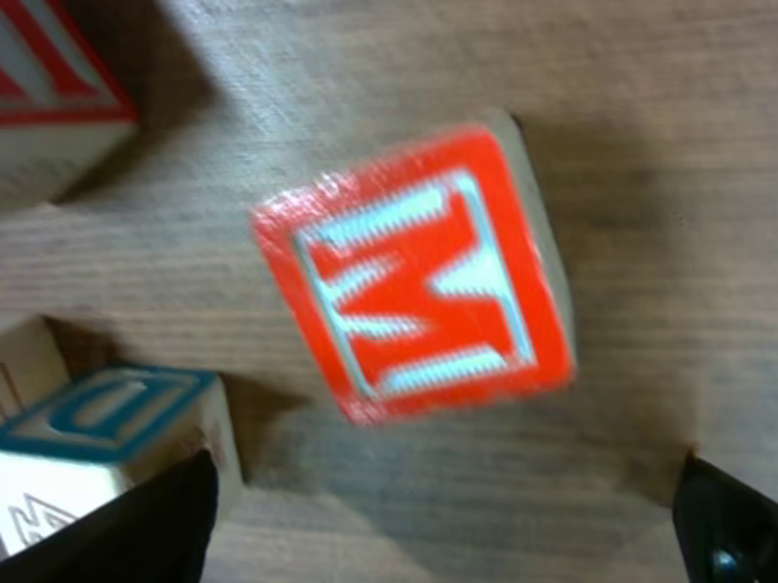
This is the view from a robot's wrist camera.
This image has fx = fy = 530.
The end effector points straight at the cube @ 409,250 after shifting 0.004 meters to the left and 0.051 meters up.
